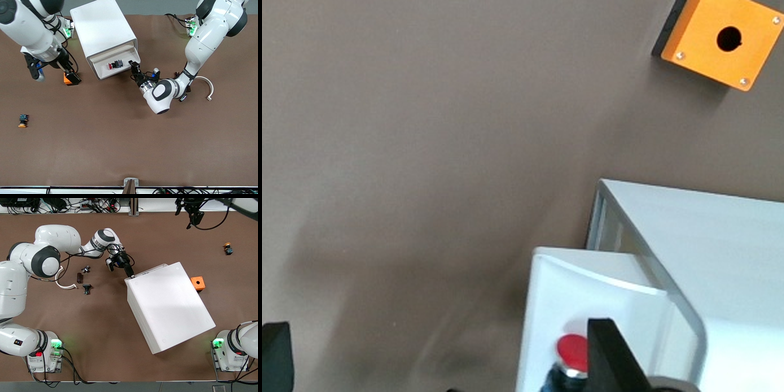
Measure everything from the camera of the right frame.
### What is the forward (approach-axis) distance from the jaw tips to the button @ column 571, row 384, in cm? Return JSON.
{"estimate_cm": 21.8}

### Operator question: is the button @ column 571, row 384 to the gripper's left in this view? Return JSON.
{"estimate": false}

